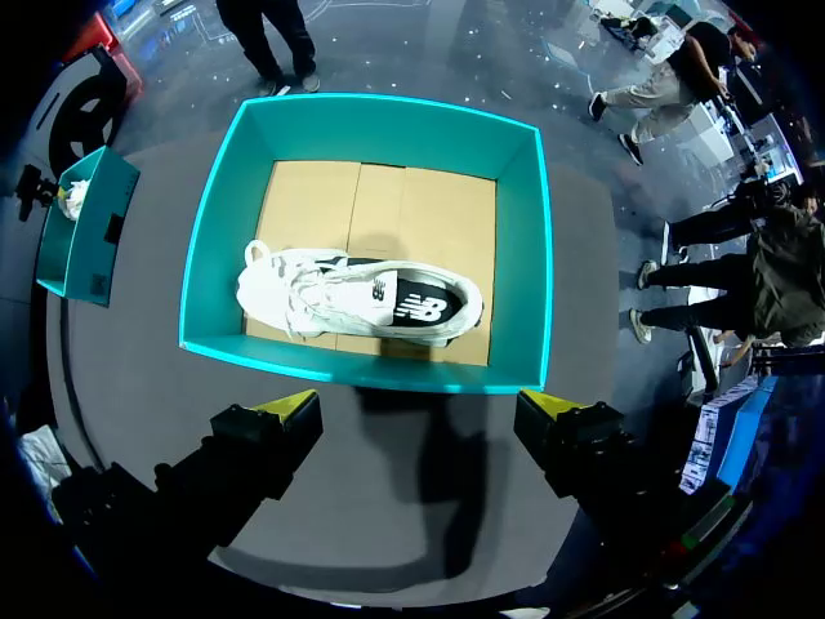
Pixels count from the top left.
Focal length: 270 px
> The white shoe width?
7.5 cm
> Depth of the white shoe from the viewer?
25.8 cm
